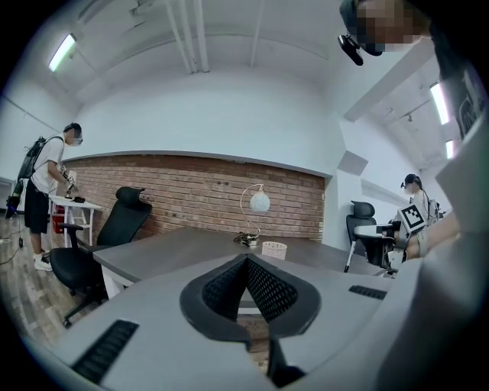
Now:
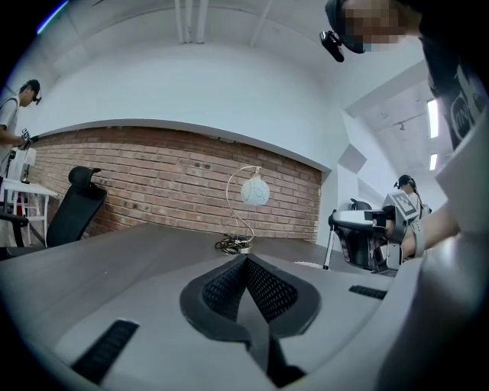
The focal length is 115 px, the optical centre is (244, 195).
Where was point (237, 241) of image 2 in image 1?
[248, 237]
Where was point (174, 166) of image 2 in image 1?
[202, 184]
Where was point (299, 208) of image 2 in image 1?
[304, 212]
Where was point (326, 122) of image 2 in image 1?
[326, 131]
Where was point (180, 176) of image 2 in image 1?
[207, 192]
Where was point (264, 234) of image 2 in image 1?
[273, 234]
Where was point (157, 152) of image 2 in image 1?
[188, 174]
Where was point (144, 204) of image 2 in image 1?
[181, 213]
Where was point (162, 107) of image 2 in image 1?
[188, 140]
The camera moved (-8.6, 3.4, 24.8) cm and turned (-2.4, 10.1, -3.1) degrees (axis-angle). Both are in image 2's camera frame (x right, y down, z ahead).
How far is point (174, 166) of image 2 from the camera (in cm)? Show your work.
In image 1: (202, 184)
Lens distortion: too large to triangulate
Depth ~ 71.9 cm
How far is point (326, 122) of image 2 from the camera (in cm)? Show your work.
In image 1: (326, 131)
Lens distortion: too large to triangulate
Depth ~ 100.2 cm
